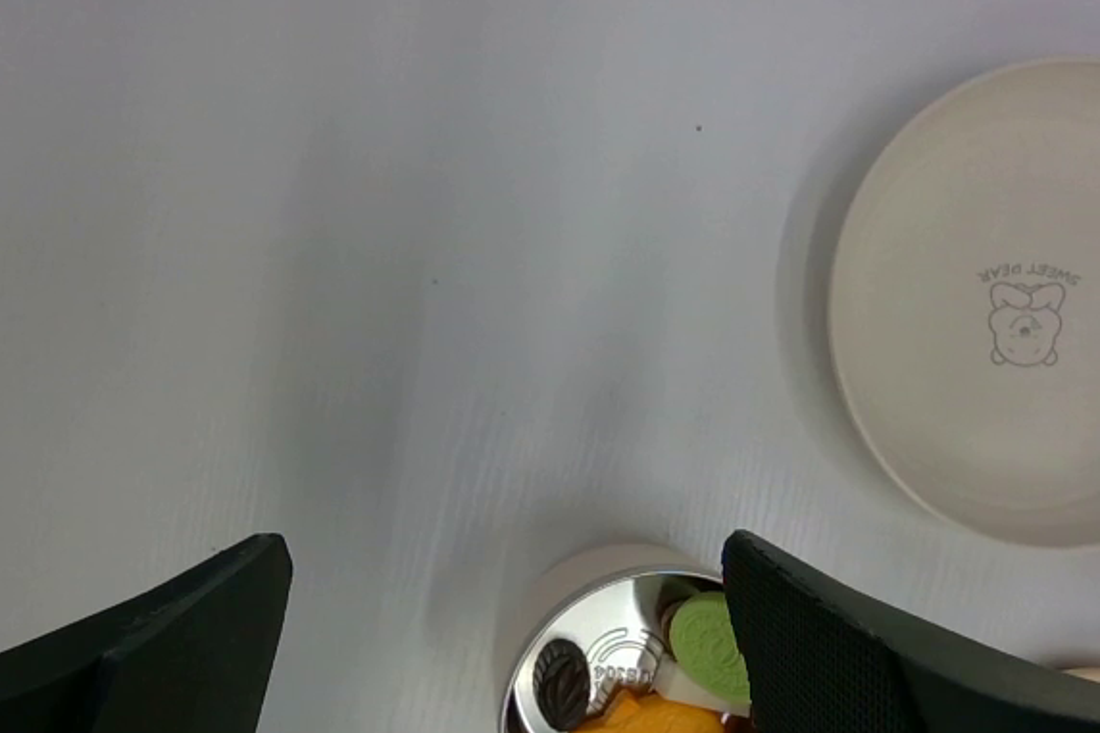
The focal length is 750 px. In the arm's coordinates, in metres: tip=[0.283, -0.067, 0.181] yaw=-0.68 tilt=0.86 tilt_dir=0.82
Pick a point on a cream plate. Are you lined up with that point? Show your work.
Cream plate: at (966, 281)
Where the gripper would land if lowered straight down: (472, 496)
Error right in the picture ≈ 0.211 m
Error up in the picture ≈ 0.091 m
Picture right, in the arm's axes = (cos(yaw), sin(yaw)) = (cos(-0.68), sin(-0.68)) = (0.778, -0.629)
Picture up, in the arm's axes = (-sin(yaw), cos(yaw)) = (0.629, 0.778)
Move = error right · picture right + error up · picture up = 0.211 · (0.778, -0.629) + 0.091 · (0.629, 0.778) = (0.221, -0.062) m
Target = tip + move = (0.283, -0.067) + (0.221, -0.062) = (0.504, -0.129) m
Length of the move = √(0.221² + (-0.062)²) = 0.230 m
Lined up (within 0.02 m)? 0.230 ≥ 0.02, so no
